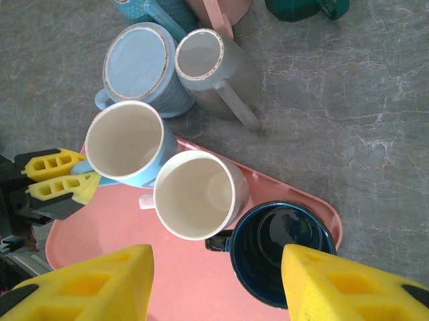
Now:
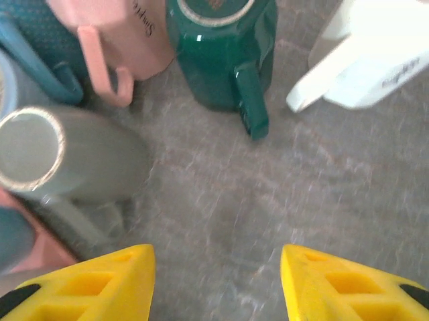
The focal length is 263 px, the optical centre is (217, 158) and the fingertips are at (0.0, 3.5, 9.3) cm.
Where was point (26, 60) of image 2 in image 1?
[169, 24]
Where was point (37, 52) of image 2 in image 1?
[173, 19]
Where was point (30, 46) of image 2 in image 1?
[169, 16]
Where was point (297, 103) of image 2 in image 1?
out of view
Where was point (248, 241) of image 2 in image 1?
[360, 100]
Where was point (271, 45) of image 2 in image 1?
out of view
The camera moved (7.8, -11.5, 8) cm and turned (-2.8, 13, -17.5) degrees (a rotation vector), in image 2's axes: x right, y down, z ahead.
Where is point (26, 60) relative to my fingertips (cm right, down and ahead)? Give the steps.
Match in image 1: (169, 24)
Lens distortion: small
Corrected for the turn = (169, 24) rotated by (2.8, -13, 17.5) degrees = (152, -19)
Shift in x = 152 - 26 = 126 px
Pixels from centre = 152 - 217 = -65 px
Depth = (focal length · move right - pixels from centre · move ahead) / shift = (263 · 7.8 - (-65) · 8) / 126 = (2051.4 - (-520)) / 126 = 2571.4 / 126 = 20.4 cm
Right of the camera ≈ -15.0 cm
Down from the camera ≈ -7.7 cm
Offset = (right, down, depth) - fingertips = (-15.0, -7.7, 20.4) - (0.0, 3.5, 9.3) = (-15.0, -11.2, 11.1) cm
Is that point where the fingertips would close? no
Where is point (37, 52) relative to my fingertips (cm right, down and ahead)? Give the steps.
Match in image 1: (173, 19)
Lens distortion: small
Corrected for the turn = (173, 19) rotated by (2.8, -13, 17.5) degrees = (158, -22)
Shift in x = 158 - 37 = 121 px
Pixels from centre = 158 - 217 = -59 px
Depth = (focal length · move right - pixels from centre · move ahead) / shift = (263 · 7.8 - (-59) · 8) / 121 = (2051.4 - (-472)) / 121 = 2523.4 / 121 = 20.9 cm
Right of the camera ≈ -14.5 cm
Down from the camera ≈ -8.5 cm
Offset = (right, down, depth) - fingertips = (-14.5, -8.5, 20.9) - (0.0, 3.5, 9.3) = (-14.5, -12.0, 11.6) cm
Is that point where the fingertips would close? no
